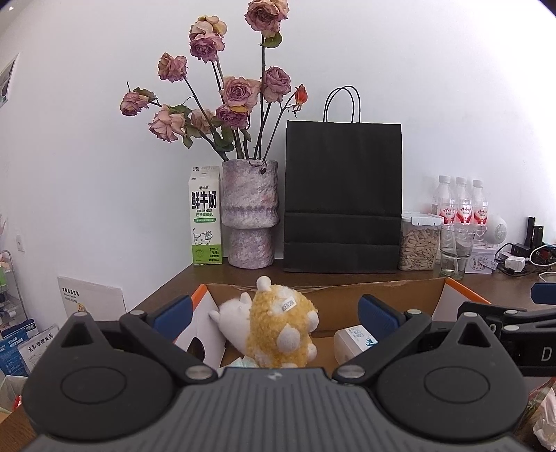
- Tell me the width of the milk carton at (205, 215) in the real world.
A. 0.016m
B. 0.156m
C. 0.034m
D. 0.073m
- D.
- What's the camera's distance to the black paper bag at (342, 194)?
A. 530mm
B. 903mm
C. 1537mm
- A.
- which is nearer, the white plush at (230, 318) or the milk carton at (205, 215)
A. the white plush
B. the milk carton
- A.
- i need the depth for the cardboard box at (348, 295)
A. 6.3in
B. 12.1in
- B.
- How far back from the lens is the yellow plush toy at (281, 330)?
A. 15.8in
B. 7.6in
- B.
